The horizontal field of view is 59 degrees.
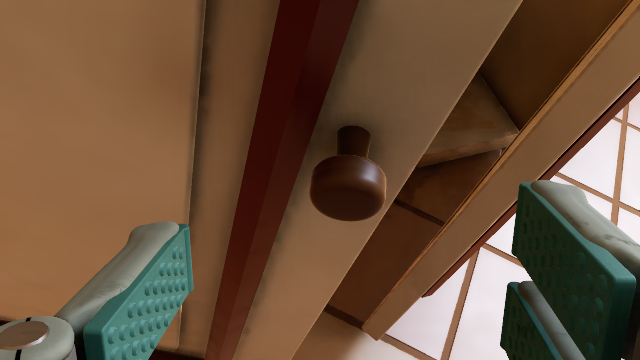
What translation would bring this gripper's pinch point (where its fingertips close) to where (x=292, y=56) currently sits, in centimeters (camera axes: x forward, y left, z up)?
(2.4, 1.4, 5.8)

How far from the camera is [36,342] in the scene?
3.54 inches

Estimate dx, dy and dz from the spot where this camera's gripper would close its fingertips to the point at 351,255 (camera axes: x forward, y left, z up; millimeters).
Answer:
(132, -8, -10)

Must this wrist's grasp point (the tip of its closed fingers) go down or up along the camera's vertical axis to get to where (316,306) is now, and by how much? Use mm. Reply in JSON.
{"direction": "down", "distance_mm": 46}

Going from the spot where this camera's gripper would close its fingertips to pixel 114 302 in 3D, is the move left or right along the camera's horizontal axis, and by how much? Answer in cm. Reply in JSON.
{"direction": "left", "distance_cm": 4.4}

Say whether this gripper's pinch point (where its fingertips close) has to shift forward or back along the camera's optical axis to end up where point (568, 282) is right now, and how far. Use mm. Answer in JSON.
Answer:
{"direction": "back", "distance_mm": 25}

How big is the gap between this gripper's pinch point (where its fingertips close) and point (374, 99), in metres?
0.069

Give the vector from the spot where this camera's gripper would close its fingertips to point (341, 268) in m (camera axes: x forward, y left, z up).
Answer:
(0.144, -0.004, -0.018)

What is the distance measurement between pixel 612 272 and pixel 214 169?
0.553ft

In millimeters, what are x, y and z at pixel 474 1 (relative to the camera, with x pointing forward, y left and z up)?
(143, -39, 45)

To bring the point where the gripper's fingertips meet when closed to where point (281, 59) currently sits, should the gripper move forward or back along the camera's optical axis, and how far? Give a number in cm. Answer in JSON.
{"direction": "forward", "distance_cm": 2.8}

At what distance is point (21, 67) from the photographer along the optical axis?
18.5 centimetres

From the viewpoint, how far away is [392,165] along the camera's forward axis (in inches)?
7.93

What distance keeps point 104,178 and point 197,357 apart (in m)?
0.248

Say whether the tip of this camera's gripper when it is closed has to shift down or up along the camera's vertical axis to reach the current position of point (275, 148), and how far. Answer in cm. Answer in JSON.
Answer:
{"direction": "up", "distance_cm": 3.5}

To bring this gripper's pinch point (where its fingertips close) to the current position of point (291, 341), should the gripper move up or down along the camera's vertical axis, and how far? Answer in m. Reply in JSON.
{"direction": "down", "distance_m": 0.080}

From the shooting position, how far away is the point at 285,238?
0.833 ft

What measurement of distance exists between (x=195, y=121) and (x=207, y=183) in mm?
45

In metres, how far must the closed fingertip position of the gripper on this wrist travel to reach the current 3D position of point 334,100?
0.070

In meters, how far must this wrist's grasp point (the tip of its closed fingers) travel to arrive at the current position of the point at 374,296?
0.491
